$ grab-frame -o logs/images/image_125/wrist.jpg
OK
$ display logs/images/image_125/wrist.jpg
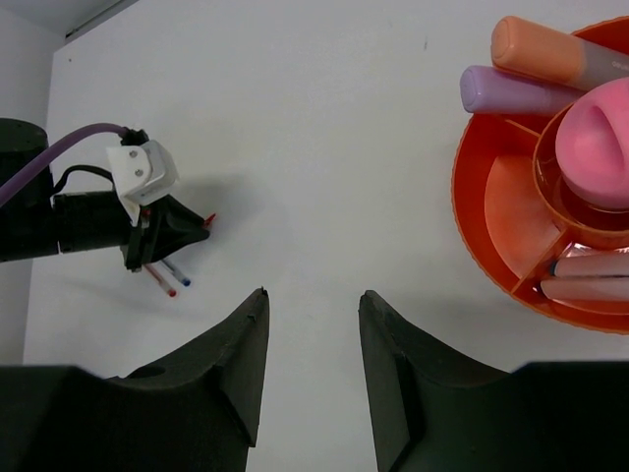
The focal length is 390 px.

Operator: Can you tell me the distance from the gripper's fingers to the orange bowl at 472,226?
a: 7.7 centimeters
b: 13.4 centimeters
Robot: b
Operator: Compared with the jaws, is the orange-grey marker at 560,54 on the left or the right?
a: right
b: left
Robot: a
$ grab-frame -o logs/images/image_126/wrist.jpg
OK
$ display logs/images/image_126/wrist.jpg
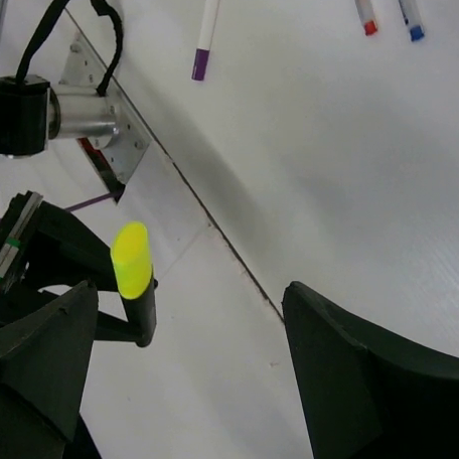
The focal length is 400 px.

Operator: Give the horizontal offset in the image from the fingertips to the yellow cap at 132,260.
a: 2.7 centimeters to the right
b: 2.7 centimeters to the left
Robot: b
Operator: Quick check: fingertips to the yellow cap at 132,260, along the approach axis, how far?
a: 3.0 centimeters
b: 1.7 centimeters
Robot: a
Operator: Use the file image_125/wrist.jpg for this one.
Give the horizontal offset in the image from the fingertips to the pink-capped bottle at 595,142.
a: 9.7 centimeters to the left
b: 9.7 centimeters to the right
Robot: b
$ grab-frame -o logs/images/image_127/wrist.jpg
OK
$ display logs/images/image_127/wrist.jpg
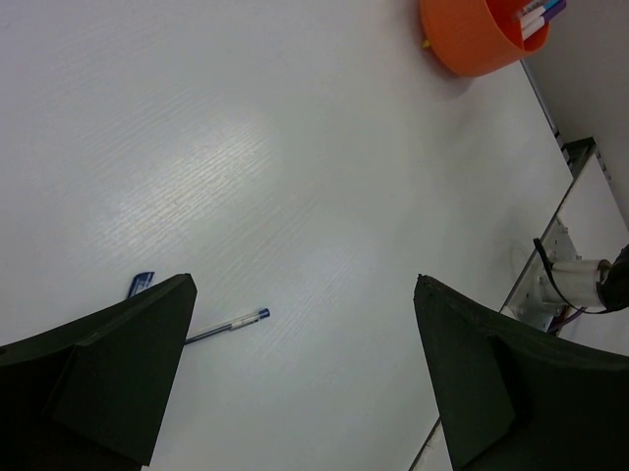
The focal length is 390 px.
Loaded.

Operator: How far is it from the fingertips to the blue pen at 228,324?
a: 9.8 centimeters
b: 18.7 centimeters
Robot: b
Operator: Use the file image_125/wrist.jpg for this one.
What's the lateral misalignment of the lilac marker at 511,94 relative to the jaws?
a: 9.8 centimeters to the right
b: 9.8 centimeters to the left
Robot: a
